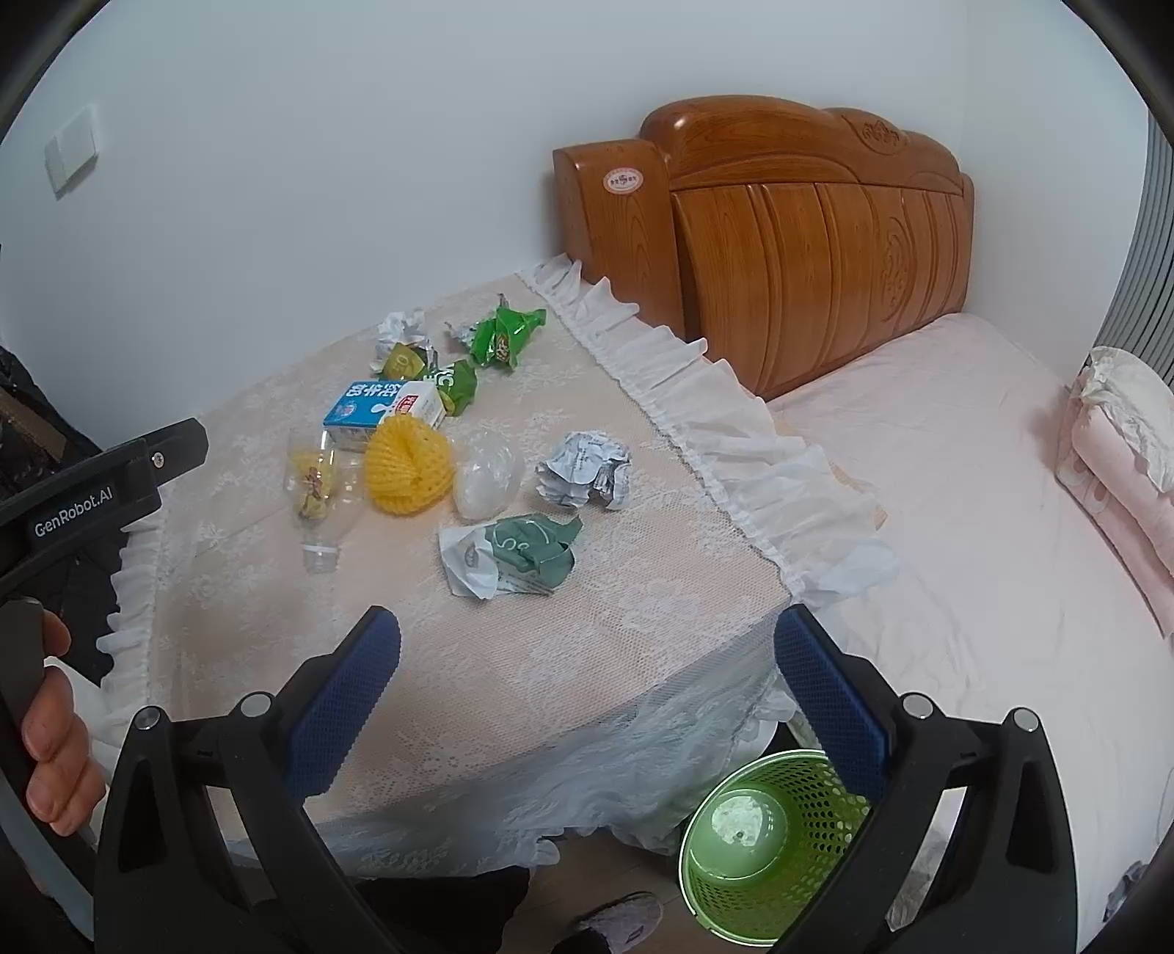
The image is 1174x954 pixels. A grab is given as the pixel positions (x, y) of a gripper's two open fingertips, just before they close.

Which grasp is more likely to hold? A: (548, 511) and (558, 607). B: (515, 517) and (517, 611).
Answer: B

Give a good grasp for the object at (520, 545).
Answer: [[508, 511], [523, 621]]

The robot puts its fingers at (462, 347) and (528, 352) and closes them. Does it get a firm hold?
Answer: Yes

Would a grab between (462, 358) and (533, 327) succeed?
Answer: No

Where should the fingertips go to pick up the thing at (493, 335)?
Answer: [[467, 338], [536, 341]]

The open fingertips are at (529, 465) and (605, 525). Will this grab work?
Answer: Yes

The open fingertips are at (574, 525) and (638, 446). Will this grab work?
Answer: Yes

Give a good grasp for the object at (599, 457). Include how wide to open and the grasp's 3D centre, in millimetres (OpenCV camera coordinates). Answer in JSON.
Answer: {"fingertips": [[523, 484], [646, 464]], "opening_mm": 89, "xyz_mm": [-1, -7, 323]}

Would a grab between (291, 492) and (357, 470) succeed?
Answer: Yes

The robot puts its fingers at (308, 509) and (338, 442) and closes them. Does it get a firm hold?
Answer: No

